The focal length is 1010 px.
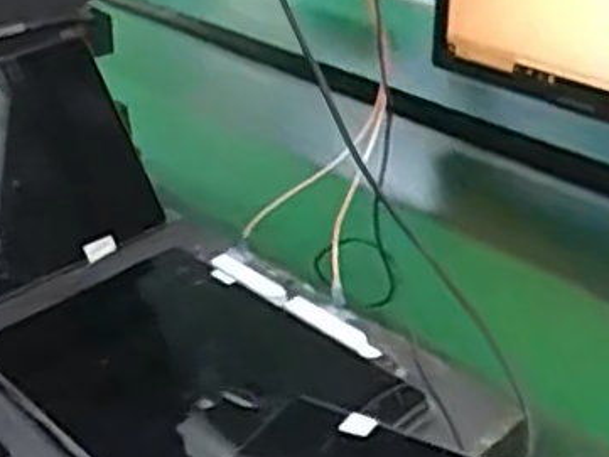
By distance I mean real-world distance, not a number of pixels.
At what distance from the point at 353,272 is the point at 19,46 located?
316mm

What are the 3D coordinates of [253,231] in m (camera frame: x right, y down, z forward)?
(-0.038, 0.002, 0.763)

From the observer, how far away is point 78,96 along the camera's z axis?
0.925 meters

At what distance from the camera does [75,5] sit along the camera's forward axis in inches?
30.90

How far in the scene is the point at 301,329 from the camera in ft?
2.180

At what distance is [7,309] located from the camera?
710 millimetres

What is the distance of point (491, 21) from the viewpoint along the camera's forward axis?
1.047m

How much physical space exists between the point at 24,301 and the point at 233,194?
0.402 meters

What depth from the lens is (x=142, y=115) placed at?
1061mm

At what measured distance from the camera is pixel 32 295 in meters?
0.724

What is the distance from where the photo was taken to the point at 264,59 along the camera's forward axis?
1218 mm

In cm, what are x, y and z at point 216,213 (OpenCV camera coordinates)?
(-9.4, -1.7, 107.5)

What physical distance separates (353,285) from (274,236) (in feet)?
0.234

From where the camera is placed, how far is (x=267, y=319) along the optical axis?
674mm

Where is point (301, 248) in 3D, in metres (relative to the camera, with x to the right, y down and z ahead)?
(-0.003, 0.015, 0.771)

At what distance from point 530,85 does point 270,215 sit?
0.328 meters
